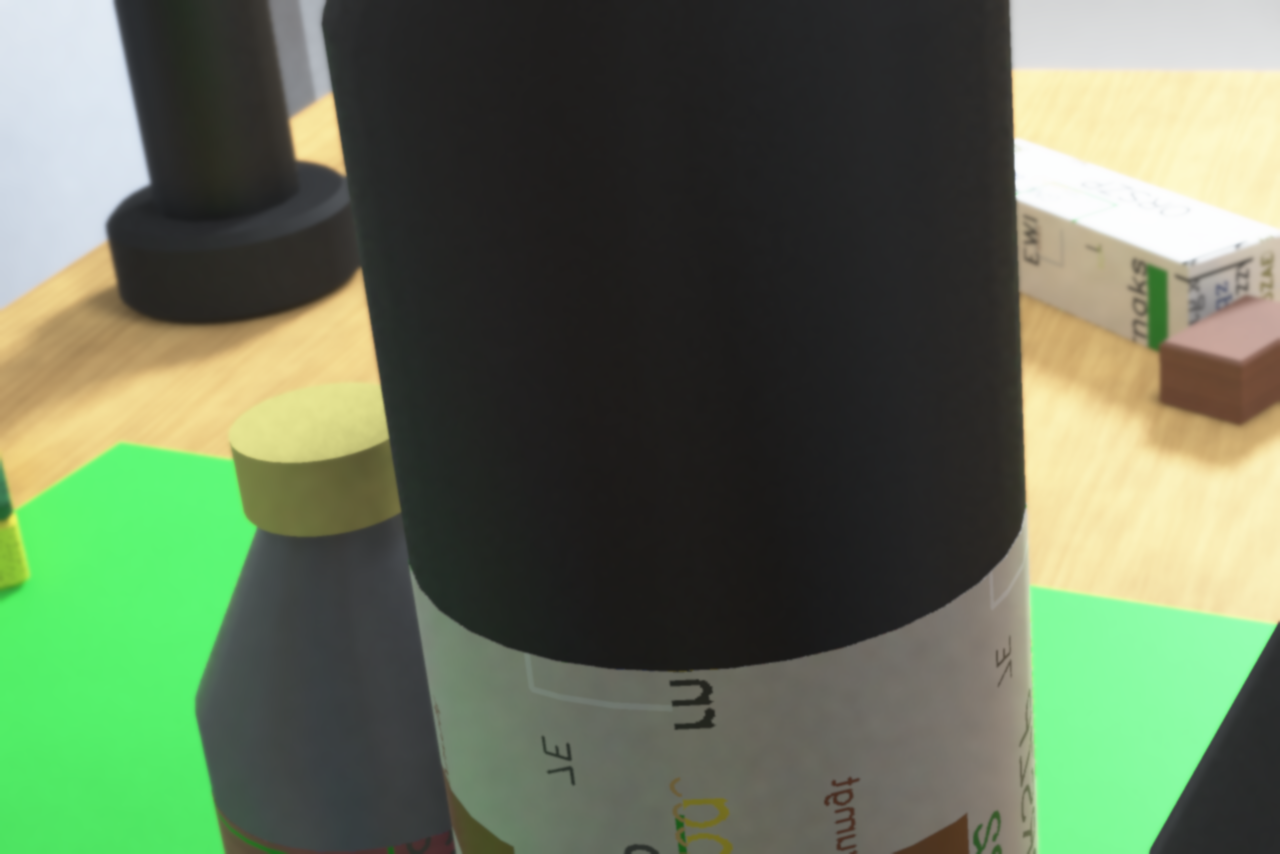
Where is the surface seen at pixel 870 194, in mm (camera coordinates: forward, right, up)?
(263, 27, 27)

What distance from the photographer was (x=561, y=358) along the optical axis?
0.268 metres

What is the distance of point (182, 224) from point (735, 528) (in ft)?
1.967

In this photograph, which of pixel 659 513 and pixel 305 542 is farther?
pixel 305 542

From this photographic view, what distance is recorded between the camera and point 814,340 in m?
0.267

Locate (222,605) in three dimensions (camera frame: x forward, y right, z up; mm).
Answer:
(639, -118, -51)

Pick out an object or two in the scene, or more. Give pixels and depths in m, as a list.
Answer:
- block [1225, 362]: 0.671 m

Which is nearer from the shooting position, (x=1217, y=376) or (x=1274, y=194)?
(x=1217, y=376)

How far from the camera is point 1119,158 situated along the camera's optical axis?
90.5 centimetres

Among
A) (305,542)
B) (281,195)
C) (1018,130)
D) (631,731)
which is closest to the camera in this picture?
(631,731)

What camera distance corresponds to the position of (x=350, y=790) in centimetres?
35.8

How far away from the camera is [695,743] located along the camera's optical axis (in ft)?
0.944

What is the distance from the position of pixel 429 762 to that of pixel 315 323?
1.600 ft

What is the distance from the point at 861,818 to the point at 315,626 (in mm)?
104

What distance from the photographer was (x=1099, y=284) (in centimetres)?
74.7

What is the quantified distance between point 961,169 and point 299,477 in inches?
5.00

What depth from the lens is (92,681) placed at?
1.994ft

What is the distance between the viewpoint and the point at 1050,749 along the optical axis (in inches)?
20.97
